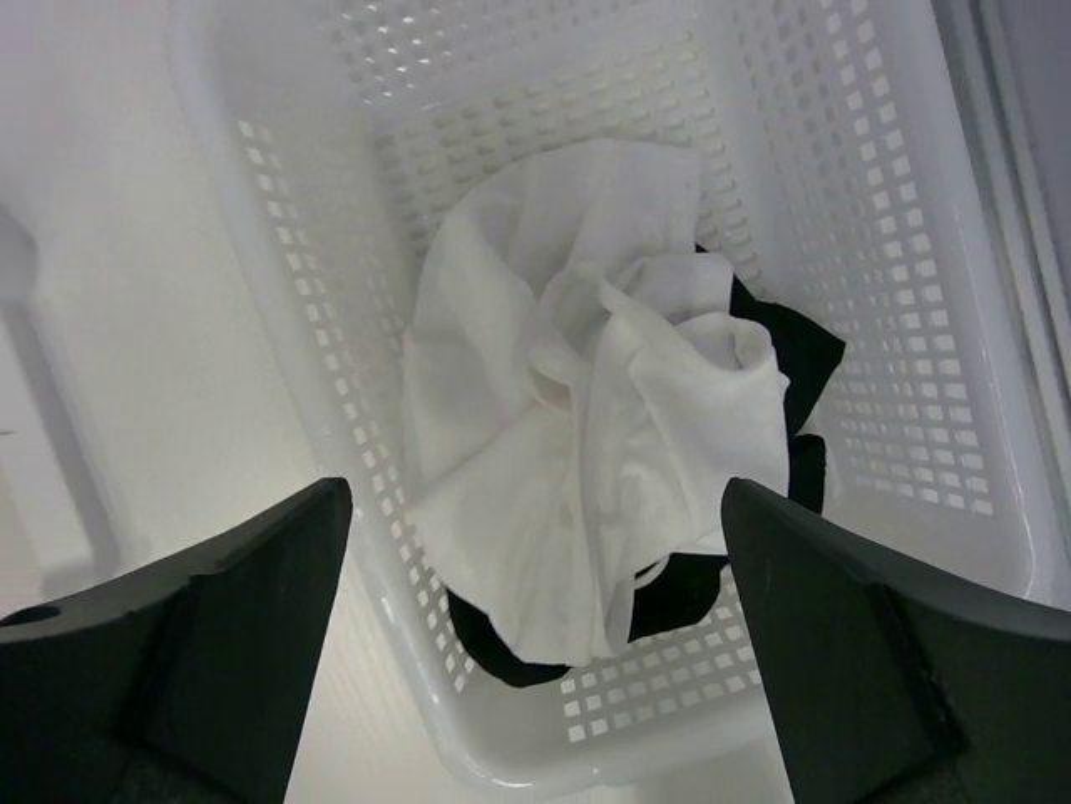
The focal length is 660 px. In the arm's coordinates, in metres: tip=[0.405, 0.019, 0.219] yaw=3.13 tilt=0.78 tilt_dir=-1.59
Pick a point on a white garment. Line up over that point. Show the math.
White garment: pixel (589, 394)
Going straight down, the gripper lands at: (536, 442)
Offset right in the image ≈ 0.019 m
Offset up in the image ≈ 0.017 m
Image right, in the arm's axes = (cos(yaw), sin(yaw)) = (cos(3.13), sin(3.13)) = (-1.000, 0.012)
Image up, in the arm's axes = (-sin(yaw), cos(yaw)) = (-0.012, -1.000)
Move = offset right × image right + offset up × image up = 0.019 × (-1.000, 0.012) + 0.017 × (-0.012, -1.000) = (-0.019, -0.017) m
Target = tip + move = (0.405, 0.019) + (-0.019, -0.017) = (0.386, 0.002) m
Length of the move = √((-0.019)² + (-0.017)²) = 0.025 m
Lined up already (within 0.02 m)? 0.025 ≥ 0.02, so no
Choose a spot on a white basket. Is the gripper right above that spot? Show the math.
White basket: pixel (347, 118)
Going straight down, the gripper lands at: (536, 442)
Offset right in the image ≈ -0.088 m
Offset up in the image ≈ 0.143 m
Image right, in the arm's axes = (cos(yaw), sin(yaw)) = (cos(3.13), sin(3.13)) = (-1.000, 0.012)
Image up, in the arm's axes = (-sin(yaw), cos(yaw)) = (-0.012, -1.000)
Move = offset right × image right + offset up × image up = -0.088 × (-1.000, 0.012) + 0.143 × (-0.012, -1.000) = (0.086, -0.144) m
Target = tip + move = (0.405, 0.019) + (0.086, -0.144) = (0.491, -0.125) m
Length of the move = √(0.086² + (-0.144)²) = 0.168 m
Lined up (within 0.02 m)? 0.168 ≥ 0.02, so no
